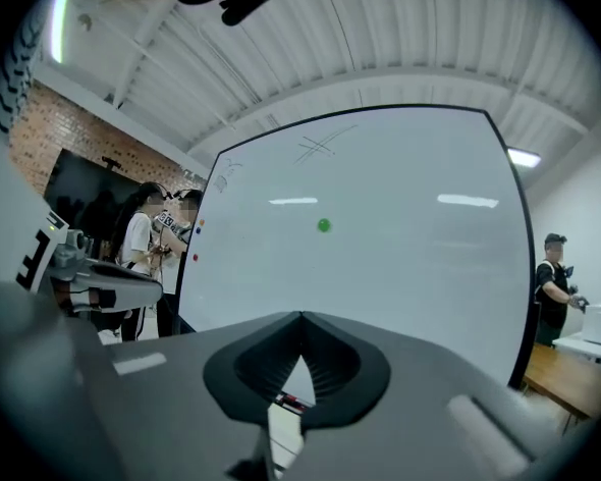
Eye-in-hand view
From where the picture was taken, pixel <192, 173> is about 2.272 metres away.
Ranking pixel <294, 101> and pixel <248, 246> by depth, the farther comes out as pixel <294, 101>.
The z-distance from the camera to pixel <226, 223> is 0.552 metres.
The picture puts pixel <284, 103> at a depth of 1.378 metres.
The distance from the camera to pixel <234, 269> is 0.480 metres.
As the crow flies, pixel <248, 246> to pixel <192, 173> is 2.787 metres.
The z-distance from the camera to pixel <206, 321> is 0.494 metres.
